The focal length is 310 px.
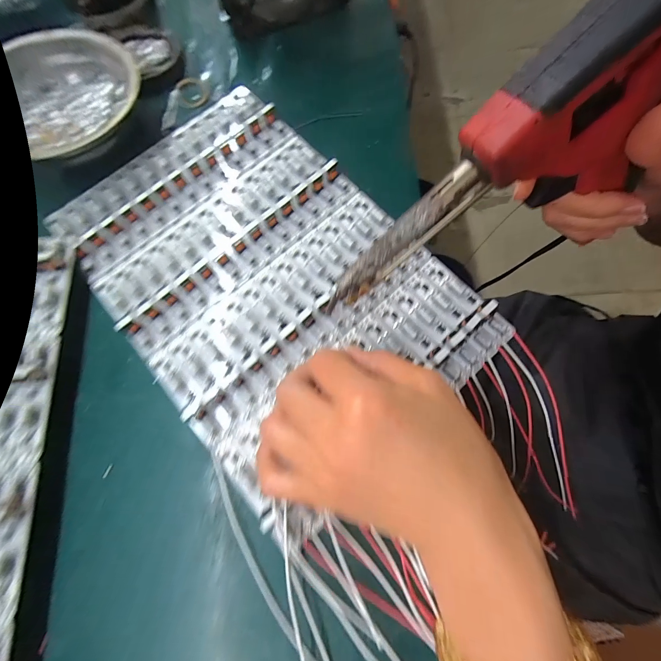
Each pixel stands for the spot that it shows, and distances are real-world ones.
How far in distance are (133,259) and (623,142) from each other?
0.30m

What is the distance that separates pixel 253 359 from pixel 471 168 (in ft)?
0.50

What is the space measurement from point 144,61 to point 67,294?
23.7 centimetres

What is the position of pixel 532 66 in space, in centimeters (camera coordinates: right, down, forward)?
(7.9, -10.4, 12.1)

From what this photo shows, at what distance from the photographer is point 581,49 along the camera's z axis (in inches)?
4.37

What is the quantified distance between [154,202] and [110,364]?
125 mm

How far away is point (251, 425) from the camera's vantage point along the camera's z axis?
7.64 inches

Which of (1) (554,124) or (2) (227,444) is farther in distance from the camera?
(2) (227,444)

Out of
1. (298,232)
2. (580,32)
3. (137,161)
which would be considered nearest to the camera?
(580,32)

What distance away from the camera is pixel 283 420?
6.05 inches

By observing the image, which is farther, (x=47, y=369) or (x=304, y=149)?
(x=304, y=149)

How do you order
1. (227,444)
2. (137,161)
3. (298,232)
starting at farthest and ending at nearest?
(137,161) → (298,232) → (227,444)

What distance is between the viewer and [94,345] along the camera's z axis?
218 millimetres

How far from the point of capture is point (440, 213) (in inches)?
5.81

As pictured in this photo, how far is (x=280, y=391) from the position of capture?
16.0 centimetres

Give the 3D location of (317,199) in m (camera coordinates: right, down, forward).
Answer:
(-0.010, -0.099, 0.233)

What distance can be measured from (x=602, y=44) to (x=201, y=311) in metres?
0.23

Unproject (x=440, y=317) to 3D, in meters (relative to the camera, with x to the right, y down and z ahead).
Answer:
(0.074, -0.009, 0.209)

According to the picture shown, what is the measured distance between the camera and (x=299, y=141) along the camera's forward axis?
0.25m

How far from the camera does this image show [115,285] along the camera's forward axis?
224 millimetres

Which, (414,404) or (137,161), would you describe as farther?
(137,161)

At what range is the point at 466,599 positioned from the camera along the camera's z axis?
125mm

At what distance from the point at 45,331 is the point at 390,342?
225 millimetres
